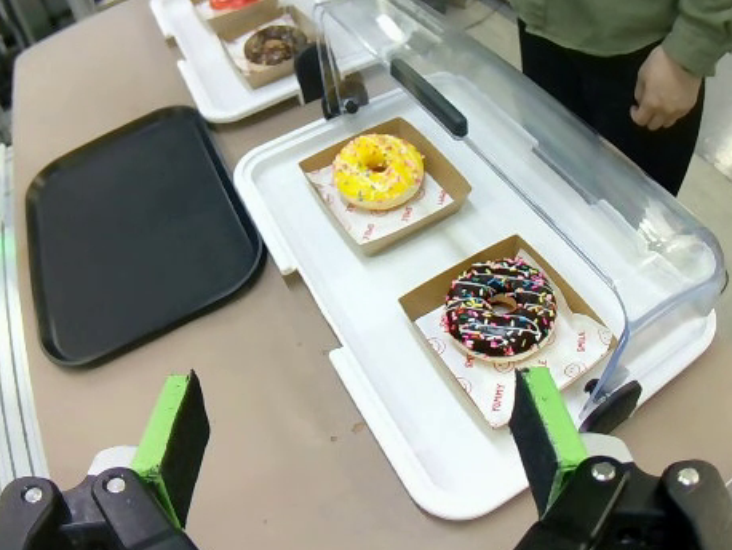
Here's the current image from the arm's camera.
> The spot occupied by the yellow donut near <379, 168> is where the black tray near <144, 240> needs to end up; what move in the camera's left/right, up/down and forward/back directions gets it there? (Unit: cm)
26.2 right, 7.8 up and 0.2 forward
> With an aperture of 7 centimeters, is the gripper too narrow for the yellow donut? Answer yes or no.
yes
